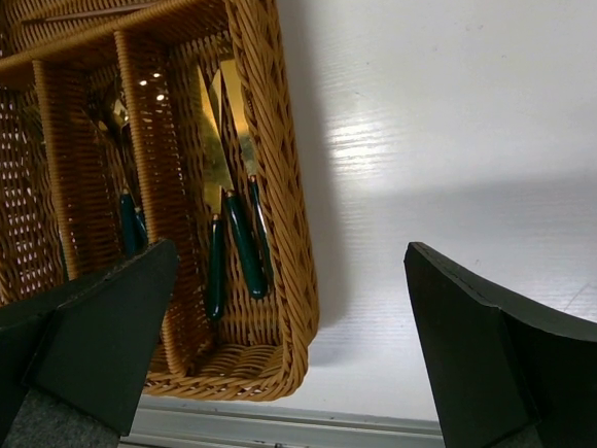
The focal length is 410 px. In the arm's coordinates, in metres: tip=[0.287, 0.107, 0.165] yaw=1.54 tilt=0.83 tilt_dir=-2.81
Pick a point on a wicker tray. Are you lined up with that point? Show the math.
Wicker tray: pixel (54, 165)
Spot straight below the gripper: (375, 202)
Gap right in the image: about -0.248 m
Gap up in the image: about 0.025 m
Image right, in the arm's axes = (cos(yaw), sin(yaw)) = (cos(1.54), sin(1.54)) = (0.031, 1.000)
Image up, in the arm's axes = (-sin(yaw), cos(yaw)) = (-1.000, 0.031)
Move = gap right * image right + gap up * image up = -0.248 * (0.031, 1.000) + 0.025 * (-1.000, 0.031) = (-0.033, -0.247) m
New position = tip + move = (0.287, 0.107) + (-0.033, -0.247) = (0.254, -0.140) m
Length of the move = sqrt((-0.033)^2 + (-0.247)^2) = 0.249 m
Lined up (within 0.02 m)? 0.249 >= 0.02, so no
